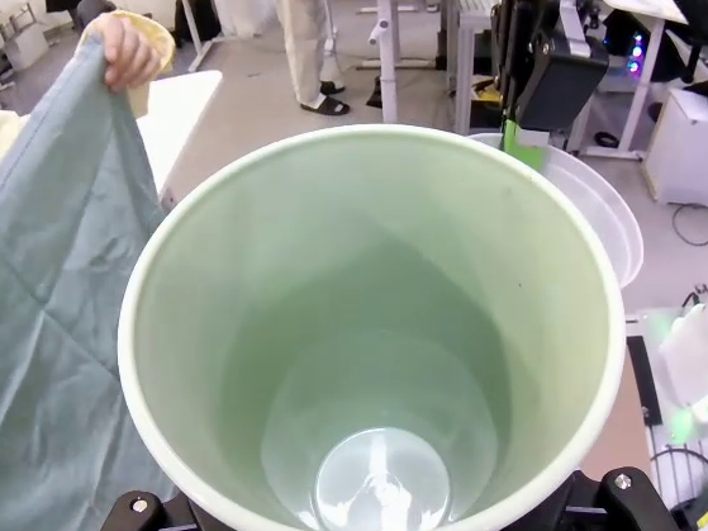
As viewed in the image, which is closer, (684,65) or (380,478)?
(380,478)

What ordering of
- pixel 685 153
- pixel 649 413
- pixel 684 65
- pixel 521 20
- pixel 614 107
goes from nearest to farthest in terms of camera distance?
pixel 521 20 → pixel 649 413 → pixel 685 153 → pixel 684 65 → pixel 614 107

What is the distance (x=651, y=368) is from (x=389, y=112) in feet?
5.161

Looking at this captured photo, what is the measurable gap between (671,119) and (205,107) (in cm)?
186.1

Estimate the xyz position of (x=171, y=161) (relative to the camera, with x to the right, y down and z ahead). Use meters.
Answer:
(-0.359, -0.205, 0.843)

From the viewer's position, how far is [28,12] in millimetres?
3888

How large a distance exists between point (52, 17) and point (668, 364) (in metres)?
6.423

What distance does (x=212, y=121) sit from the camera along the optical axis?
100.70 inches

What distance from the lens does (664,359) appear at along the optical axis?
1.974ft

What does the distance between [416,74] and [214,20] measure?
179.2cm

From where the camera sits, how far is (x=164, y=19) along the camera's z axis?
328.9 cm

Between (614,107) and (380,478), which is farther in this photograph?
(614,107)

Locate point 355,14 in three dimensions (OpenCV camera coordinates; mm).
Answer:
(6, -2039, 3365)

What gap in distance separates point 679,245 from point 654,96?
4.144 feet

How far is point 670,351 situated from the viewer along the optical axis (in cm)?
58.7

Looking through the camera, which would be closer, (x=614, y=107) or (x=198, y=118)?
(x=198, y=118)

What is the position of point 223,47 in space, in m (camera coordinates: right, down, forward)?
(-1.029, -1.716, 3.252)

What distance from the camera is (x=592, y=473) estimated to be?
1.334ft

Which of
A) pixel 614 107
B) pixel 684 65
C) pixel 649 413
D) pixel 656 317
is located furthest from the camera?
pixel 614 107

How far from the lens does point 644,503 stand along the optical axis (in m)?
0.070

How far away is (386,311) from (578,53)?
0.131 metres

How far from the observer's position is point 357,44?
9.745ft

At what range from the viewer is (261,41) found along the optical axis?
3228 mm
